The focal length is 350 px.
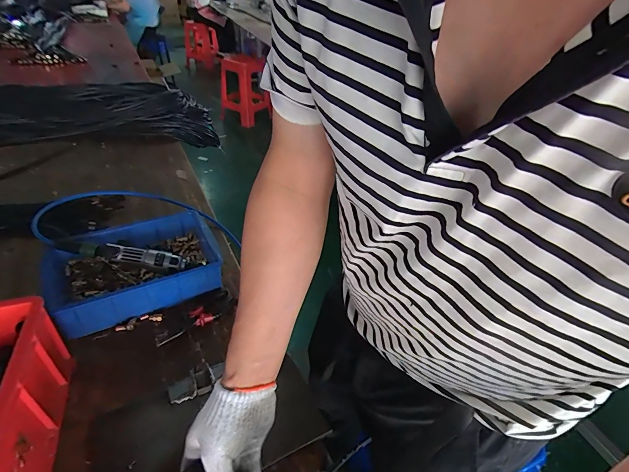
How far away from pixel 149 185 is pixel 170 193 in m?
0.06

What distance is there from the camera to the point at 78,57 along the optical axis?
2.10 meters

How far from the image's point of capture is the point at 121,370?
572 mm

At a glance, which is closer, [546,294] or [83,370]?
[546,294]

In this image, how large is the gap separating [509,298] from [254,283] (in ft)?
0.87

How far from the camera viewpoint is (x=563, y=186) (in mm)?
161

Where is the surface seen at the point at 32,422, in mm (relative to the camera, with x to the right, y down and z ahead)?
(-356, 236, 450)

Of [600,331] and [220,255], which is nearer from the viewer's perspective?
[600,331]

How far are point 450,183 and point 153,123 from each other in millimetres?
1283

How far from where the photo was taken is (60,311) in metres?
0.54

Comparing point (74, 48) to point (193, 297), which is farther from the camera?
point (74, 48)

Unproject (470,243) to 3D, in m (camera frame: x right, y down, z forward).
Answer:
(0.095, 0.004, 0.213)

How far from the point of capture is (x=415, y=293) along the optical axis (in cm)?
27.5

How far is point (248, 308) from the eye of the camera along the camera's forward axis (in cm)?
39.4

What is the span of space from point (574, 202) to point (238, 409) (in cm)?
35.6

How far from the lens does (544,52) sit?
0.16m

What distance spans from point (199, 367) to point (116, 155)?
835mm

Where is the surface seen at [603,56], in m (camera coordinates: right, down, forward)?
(0.106, -0.066, 0.128)

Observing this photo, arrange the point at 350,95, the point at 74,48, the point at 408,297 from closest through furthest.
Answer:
the point at 350,95, the point at 408,297, the point at 74,48

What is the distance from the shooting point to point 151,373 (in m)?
0.57

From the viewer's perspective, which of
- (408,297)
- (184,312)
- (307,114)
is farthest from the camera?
(184,312)

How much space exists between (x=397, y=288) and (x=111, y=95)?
4.173 feet

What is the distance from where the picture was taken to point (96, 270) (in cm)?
70.1
